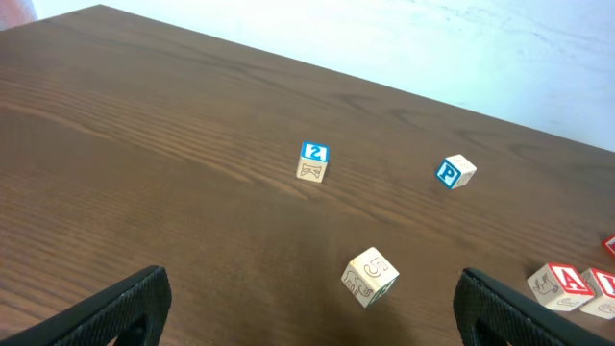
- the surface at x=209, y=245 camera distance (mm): 263
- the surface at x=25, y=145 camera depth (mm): 302
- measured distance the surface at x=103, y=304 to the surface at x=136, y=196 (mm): 245
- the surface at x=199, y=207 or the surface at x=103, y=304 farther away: surface at x=199, y=207
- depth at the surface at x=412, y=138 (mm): 462
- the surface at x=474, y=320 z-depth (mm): 85
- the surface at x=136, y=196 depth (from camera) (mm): 285
